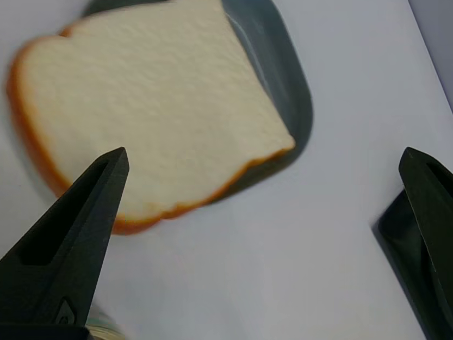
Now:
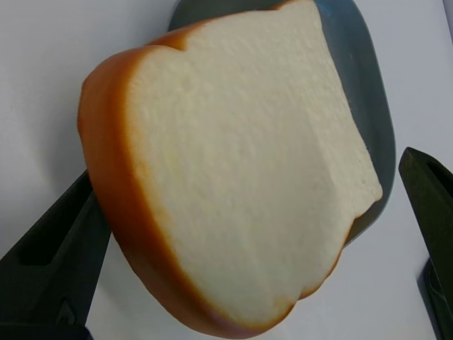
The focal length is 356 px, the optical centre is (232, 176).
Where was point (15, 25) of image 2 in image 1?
out of view
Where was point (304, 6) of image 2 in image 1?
out of view
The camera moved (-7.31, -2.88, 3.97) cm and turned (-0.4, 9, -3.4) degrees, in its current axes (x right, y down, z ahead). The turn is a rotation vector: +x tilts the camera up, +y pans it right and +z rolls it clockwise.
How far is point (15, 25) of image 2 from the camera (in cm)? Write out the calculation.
Same point in image 1: out of view, so can't triangulate
Depth by eye ≈ 12.6 cm
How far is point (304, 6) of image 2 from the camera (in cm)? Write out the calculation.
Same point in image 1: out of view, so can't triangulate
Depth by eye ≈ 15.4 cm
